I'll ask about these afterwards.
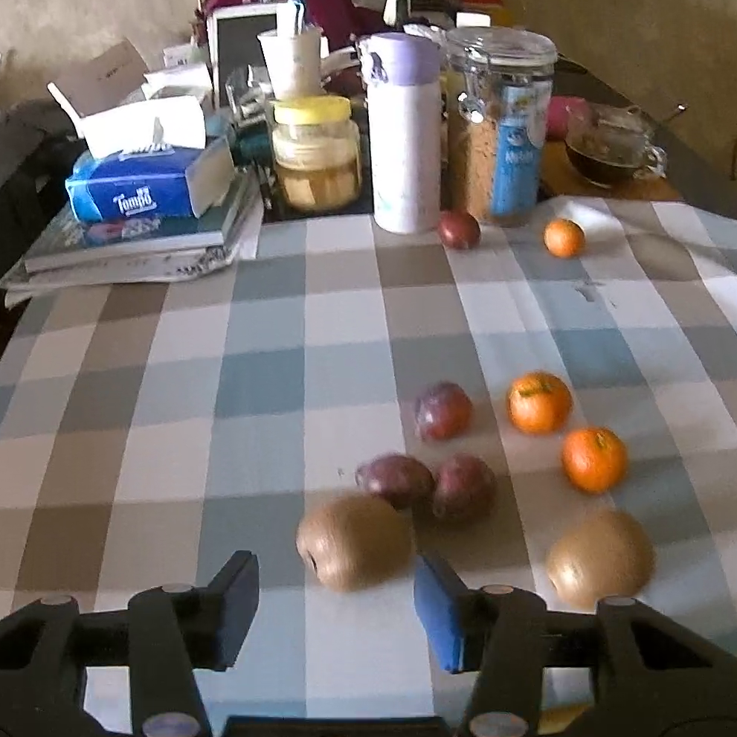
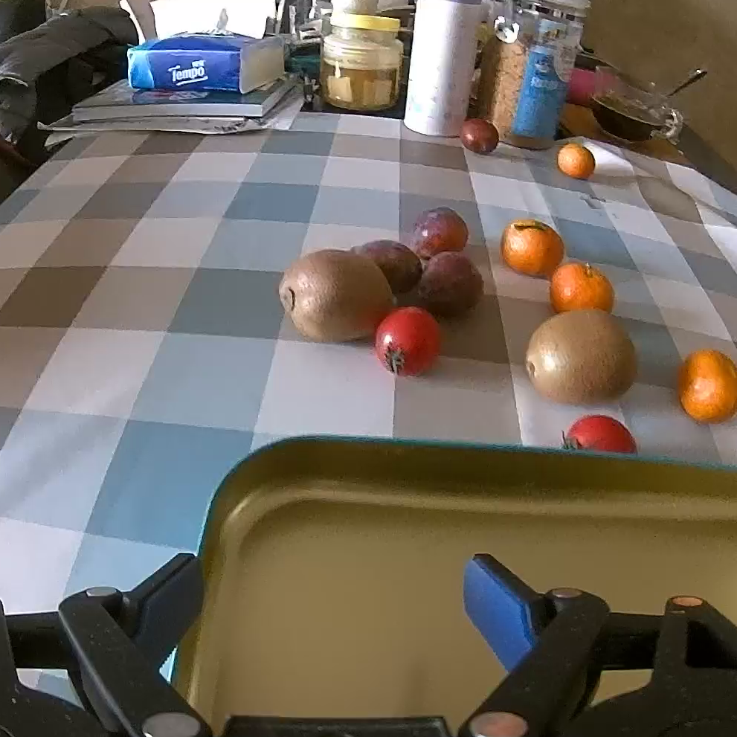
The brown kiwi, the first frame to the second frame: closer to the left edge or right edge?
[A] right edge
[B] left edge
[A] right edge
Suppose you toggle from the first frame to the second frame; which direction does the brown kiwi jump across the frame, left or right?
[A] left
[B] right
[B] right
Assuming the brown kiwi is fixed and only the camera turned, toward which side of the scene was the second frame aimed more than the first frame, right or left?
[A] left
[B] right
[A] left
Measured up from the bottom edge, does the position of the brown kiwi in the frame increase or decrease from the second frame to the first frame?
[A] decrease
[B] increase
[A] decrease
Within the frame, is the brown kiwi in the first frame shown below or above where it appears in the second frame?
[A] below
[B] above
[A] below
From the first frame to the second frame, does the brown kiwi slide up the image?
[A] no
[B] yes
[B] yes
